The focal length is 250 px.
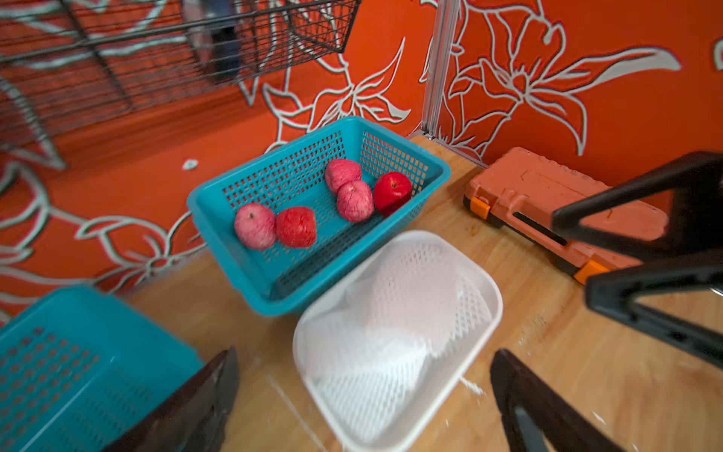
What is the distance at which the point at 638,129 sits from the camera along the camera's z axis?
43.0 centimetres

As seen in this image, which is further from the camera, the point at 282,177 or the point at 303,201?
the point at 303,201

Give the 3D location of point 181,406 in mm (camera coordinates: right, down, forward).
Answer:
(-50, 47, 68)

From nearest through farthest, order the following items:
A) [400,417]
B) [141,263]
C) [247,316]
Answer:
[400,417]
[247,316]
[141,263]

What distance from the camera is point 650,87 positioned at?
397 millimetres

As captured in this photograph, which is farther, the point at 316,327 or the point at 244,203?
the point at 244,203

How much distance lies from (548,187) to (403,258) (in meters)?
0.32

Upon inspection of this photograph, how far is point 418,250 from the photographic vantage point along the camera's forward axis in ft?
1.10

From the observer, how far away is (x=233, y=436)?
0.28 meters

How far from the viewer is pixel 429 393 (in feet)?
0.85

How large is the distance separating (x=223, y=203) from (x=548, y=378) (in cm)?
51.4

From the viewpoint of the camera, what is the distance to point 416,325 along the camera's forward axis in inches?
10.61

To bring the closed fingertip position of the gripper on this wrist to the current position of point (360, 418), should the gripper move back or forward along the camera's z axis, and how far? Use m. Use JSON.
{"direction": "forward", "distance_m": 0.146}

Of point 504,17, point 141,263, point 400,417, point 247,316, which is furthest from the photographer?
point 504,17

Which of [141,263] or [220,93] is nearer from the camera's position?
[220,93]

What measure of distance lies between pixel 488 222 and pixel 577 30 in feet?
1.10

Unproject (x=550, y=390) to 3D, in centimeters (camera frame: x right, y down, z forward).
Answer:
(5.3, 4.7, 7.3)

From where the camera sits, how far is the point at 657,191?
130mm

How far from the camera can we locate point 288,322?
0.36 metres

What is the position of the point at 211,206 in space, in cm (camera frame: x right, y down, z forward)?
(-24.4, -1.7, 40.1)

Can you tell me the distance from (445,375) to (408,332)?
2.26 inches

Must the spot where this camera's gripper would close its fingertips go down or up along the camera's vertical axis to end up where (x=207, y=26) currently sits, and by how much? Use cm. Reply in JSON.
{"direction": "up", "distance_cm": 19.3}

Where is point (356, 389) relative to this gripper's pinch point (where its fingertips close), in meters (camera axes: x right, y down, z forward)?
(-0.010, 0.111, 0.161)

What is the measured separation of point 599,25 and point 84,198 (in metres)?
0.80

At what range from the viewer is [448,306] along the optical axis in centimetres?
28.4

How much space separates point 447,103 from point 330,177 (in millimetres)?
406

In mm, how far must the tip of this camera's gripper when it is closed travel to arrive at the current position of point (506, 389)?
48
